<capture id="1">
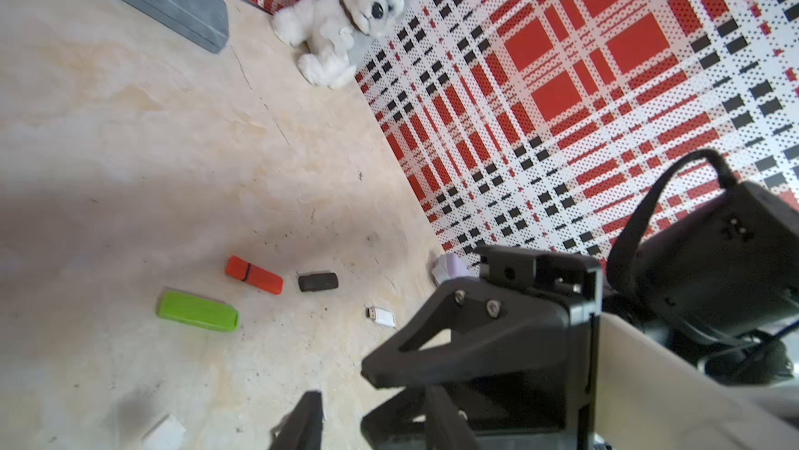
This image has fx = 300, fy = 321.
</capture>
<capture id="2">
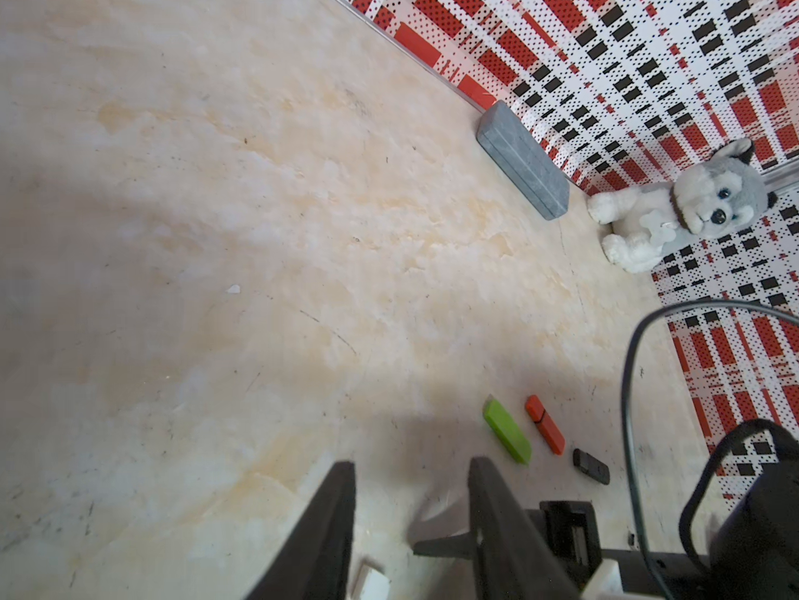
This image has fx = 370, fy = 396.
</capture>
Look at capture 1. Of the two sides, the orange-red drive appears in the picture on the left.
